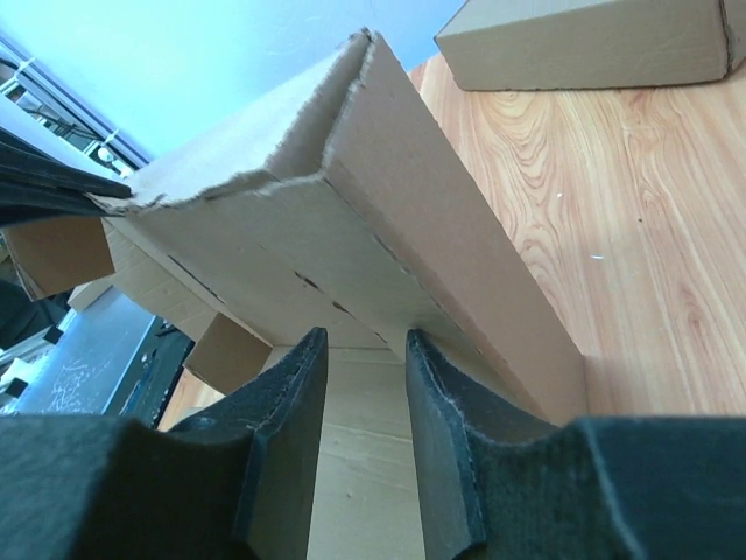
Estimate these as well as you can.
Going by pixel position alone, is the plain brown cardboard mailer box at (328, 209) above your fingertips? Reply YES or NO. YES
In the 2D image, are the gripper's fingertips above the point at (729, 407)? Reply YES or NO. YES
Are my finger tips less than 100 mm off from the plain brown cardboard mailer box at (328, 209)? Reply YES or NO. YES
